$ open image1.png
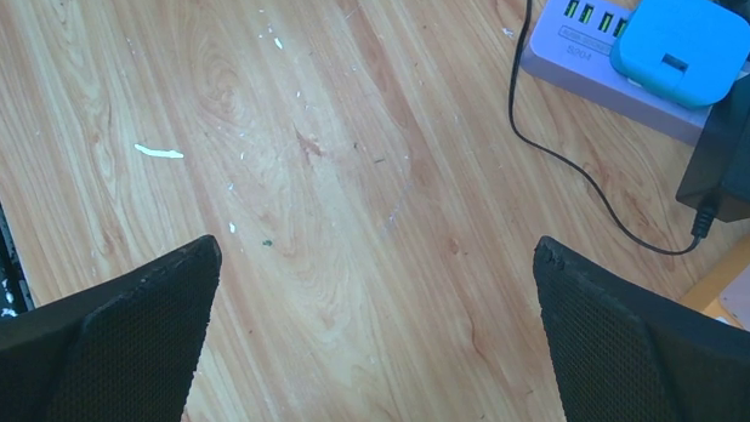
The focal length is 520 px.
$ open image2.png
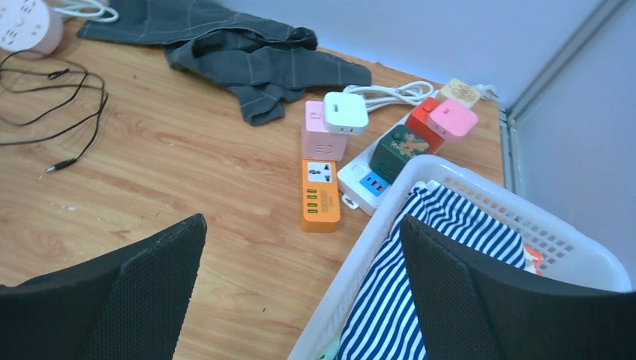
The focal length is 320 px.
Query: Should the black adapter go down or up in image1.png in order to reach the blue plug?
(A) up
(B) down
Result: A
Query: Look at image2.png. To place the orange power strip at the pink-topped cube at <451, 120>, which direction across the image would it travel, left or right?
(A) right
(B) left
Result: A
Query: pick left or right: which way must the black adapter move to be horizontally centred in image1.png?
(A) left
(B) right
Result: A
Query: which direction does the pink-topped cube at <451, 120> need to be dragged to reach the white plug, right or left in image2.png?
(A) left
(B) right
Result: A
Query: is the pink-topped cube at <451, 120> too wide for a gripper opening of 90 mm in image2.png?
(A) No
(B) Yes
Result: A
